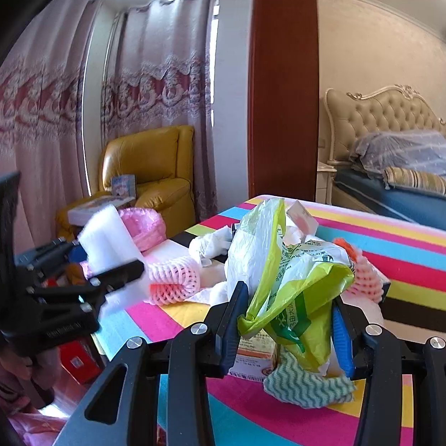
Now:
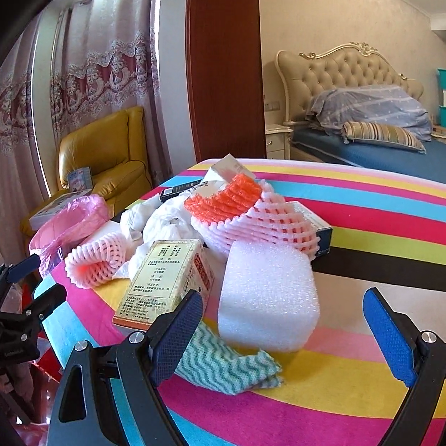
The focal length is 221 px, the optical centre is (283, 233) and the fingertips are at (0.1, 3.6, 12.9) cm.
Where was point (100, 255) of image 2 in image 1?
[177, 278]
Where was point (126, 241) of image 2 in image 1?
[198, 267]
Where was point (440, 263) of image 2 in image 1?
out of view
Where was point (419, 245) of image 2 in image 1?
out of view
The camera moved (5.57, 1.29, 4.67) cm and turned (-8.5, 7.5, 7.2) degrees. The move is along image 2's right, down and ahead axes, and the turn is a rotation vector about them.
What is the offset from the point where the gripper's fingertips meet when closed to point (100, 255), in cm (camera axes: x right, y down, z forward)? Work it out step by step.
In image 1: (177, 278)
Lens distortion: too large to triangulate
Depth ≈ 19.1 cm
Right of the camera ≈ -21.6 cm
Down from the camera ≈ 2.5 cm
Offset = (right, down, depth) − fingertips = (-21.6, 2.5, 19.1) − (0.1, 3.6, 12.9) = (-21.7, -1.1, 6.2) cm
Would the fingertips close on that exact spot? no
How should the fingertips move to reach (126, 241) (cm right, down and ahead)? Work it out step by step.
In image 1: (198, 267)
Lens distortion: too large to triangulate
Depth ≈ 24.5 cm
Right of the camera ≈ -21.5 cm
Down from the camera ≈ 1.1 cm
Offset = (right, down, depth) − fingertips = (-21.5, 1.1, 24.5) − (0.1, 3.6, 12.9) = (-21.6, -2.5, 11.6) cm
Would the fingertips close on that exact spot? no
